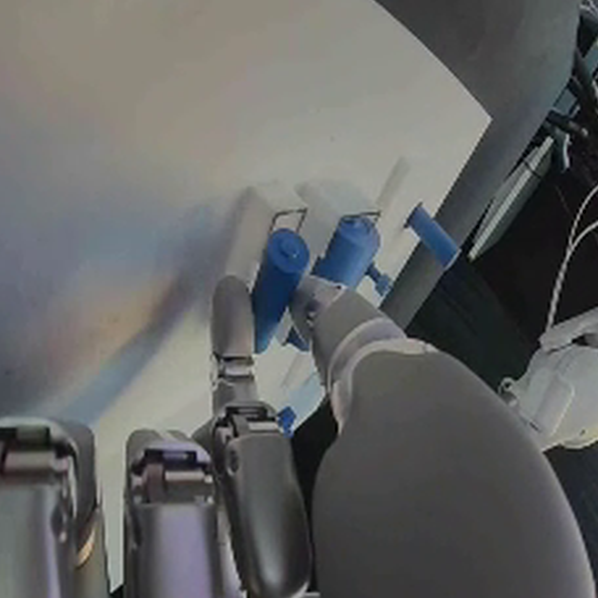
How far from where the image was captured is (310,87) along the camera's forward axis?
117mm

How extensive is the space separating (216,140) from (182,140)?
0.01 m

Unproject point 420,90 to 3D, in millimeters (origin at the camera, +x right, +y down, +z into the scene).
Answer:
(63, -91, 174)

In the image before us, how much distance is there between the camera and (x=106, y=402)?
0.408 feet

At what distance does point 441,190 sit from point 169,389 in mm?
262

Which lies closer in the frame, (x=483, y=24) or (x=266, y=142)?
(x=266, y=142)

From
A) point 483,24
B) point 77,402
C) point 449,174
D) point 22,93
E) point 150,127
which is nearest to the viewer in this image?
point 22,93

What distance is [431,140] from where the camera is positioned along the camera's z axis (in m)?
0.22

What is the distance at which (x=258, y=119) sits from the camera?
0.11m

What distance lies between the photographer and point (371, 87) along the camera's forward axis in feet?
0.47

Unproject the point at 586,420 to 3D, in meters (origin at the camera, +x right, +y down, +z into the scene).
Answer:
(0.283, 0.080, 0.269)

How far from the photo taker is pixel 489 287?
2.60m

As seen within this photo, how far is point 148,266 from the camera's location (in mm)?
107

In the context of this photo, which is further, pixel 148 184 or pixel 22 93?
pixel 148 184

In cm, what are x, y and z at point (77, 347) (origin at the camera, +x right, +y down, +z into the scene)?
(-7.0, 0.9, 9.9)

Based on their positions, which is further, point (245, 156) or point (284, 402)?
point (284, 402)

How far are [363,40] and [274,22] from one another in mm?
45

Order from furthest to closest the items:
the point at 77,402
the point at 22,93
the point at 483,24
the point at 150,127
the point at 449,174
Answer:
1. the point at 449,174
2. the point at 483,24
3. the point at 77,402
4. the point at 150,127
5. the point at 22,93

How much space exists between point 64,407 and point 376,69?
0.519 feet

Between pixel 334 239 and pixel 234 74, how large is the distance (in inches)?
2.82

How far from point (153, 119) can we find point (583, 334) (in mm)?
436

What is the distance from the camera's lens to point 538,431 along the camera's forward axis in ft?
0.93

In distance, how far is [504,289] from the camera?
255.9 cm
